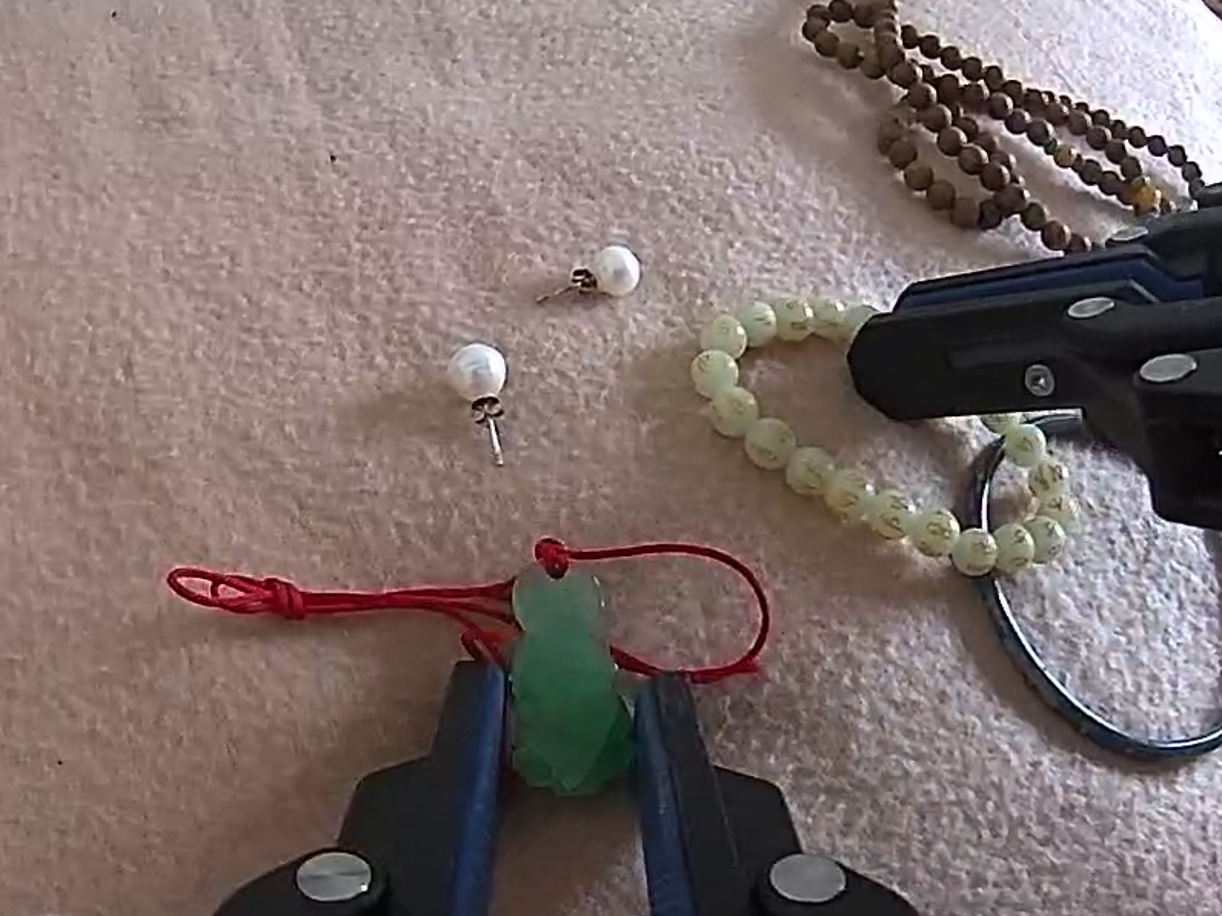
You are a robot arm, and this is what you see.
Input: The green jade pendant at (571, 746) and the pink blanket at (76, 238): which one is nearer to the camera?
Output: Between the green jade pendant at (571, 746) and the pink blanket at (76, 238), the one that comes first in depth is the green jade pendant.
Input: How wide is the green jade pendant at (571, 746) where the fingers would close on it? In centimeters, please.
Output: Side to side, the width of the green jade pendant at (571, 746) is about 1.4 cm.
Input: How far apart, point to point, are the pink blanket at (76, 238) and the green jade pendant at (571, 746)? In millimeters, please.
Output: A string stretched from the pink blanket at (76, 238) to the green jade pendant at (571, 746) would measure 123 mm.
